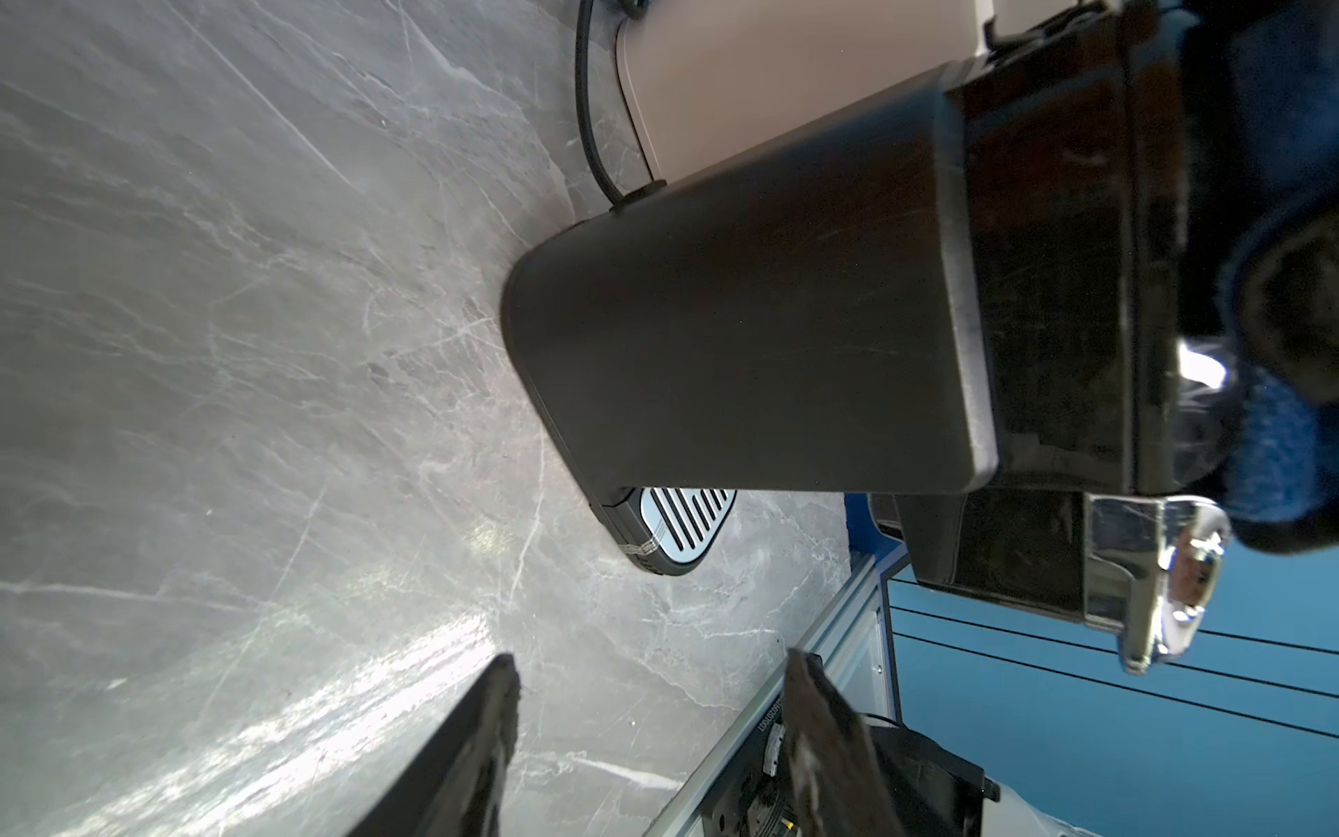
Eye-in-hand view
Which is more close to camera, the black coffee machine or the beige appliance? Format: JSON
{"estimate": "black coffee machine"}
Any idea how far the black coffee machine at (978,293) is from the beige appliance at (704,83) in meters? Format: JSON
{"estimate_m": 0.222}
